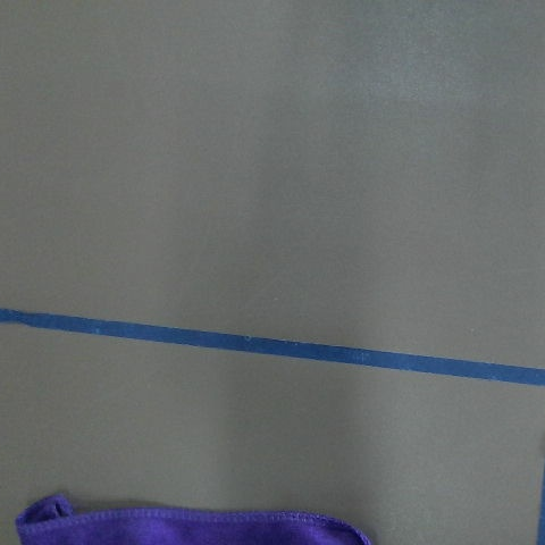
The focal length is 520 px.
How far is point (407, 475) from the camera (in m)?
0.32
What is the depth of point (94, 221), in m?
0.34
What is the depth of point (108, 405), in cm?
33.4
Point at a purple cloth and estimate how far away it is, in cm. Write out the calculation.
Location: (48, 522)
Edge pixels: (16, 520), (338, 520)
Apparent span = 338 - 16 = 322 px
Actual span ≈ 20.1 cm
Depth = focal length · actual span / apparent span = 520 · 20.1 / 322 = 32.5 cm
